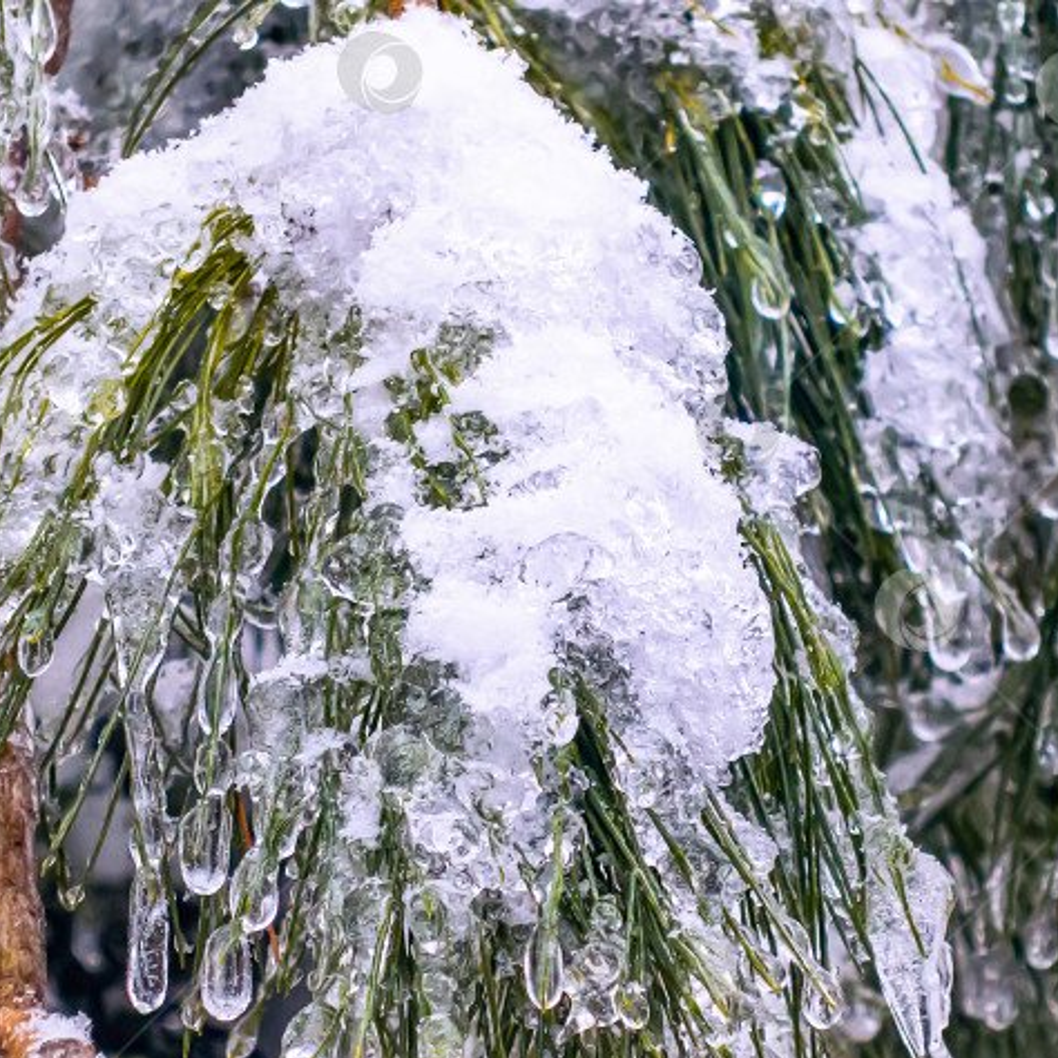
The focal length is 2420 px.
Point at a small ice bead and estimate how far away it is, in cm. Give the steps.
Location: (148, 940)
Opposite edges: (148, 867), (148, 1012)
Span in pixels = 1012 - 867 = 145 px
True span ≈ 2.0 cm
Distance from the camera = focal length × true span / span in pixels = 2420 × 2.0 / 145 = 33.4 cm
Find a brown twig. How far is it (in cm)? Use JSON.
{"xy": [27, 1052], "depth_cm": 34.3}
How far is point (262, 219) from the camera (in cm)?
33.0
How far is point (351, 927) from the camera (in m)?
0.304
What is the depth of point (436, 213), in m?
0.321
